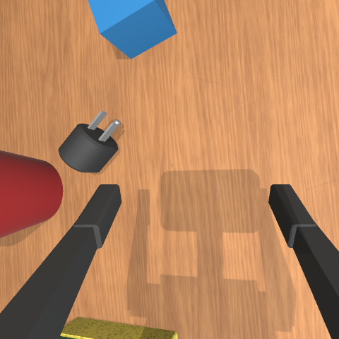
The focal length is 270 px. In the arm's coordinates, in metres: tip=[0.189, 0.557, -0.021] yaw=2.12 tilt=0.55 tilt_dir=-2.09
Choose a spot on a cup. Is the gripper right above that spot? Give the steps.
Cup: at (9, 193)
Where the gripper would land: (222, 187)
Error right in the picture ≈ -0.130 m
Error up in the picture ≈ -0.002 m
Picture right, in the arm's axes = (cos(yaw), sin(yaw)) = (cos(2.12), sin(2.12)) = (-0.522, 0.853)
Picture up, in the arm's axes = (-sin(yaw), cos(yaw)) = (-0.853, -0.522)
Move = error right × picture right + error up × picture up = -0.130 × (-0.522, 0.853) + (-0.002) × (-0.853, -0.522) = (0.070, -0.110) m
New position = tip + move = (0.189, 0.557) + (0.070, -0.110) = (0.259, 0.447) m
Distance to move = √(0.070² + (-0.110)²) = 0.130 m
Lined up (within 0.02 m)? 0.130 ≥ 0.02, so no
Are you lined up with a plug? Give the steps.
Plug: at (90, 146)
Where the gripper would land: (222, 187)
Error right in the picture ≈ -0.085 m
Error up in the picture ≈ 0.029 m
Picture right, in the arm's axes = (cos(yaw), sin(yaw)) = (cos(2.12), sin(2.12)) = (-0.522, 0.853)
Picture up, in the arm's axes = (-sin(yaw), cos(yaw)) = (-0.853, -0.522)
Move = error right × picture right + error up × picture up = -0.085 × (-0.522, 0.853) + 0.029 × (-0.853, -0.522) = (0.020, -0.088) m
New position = tip + move = (0.189, 0.557) + (0.020, -0.088) = (0.209, 0.469) m
Distance to move = √(0.020² + (-0.088)²) = 0.090 m
Lined up (within 0.02 m)? 0.090 ≥ 0.02, so no
